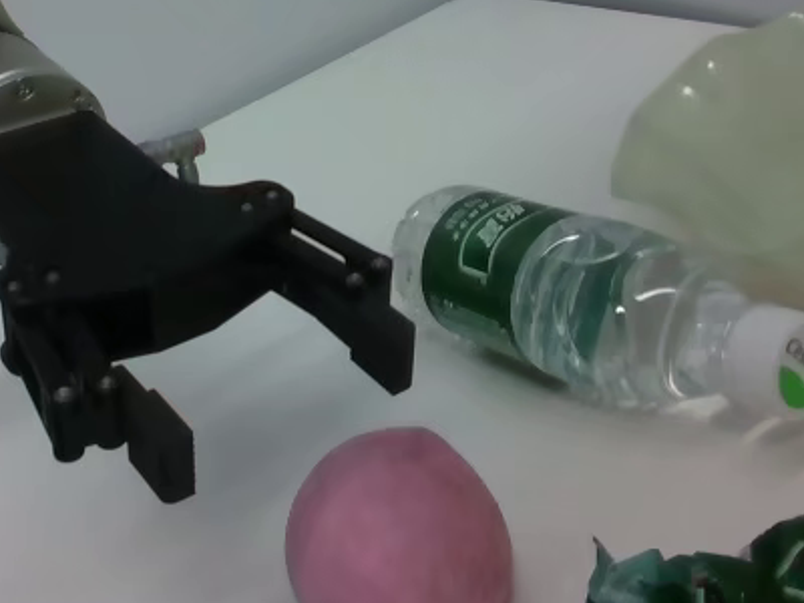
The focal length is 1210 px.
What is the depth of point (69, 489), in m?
0.514
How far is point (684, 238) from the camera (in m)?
0.471
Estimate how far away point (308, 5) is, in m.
0.916
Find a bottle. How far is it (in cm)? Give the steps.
Location: (604, 302)
Edge pixels: (575, 390), (648, 231)
Size in pixels = sqrt((648 - 575)^2 + (390 - 231)^2) = 175 px
Physical size: about 6.0 cm
Depth = focal length * physical size / size in pixels = 1210 * 6.0 / 175 = 41.5 cm
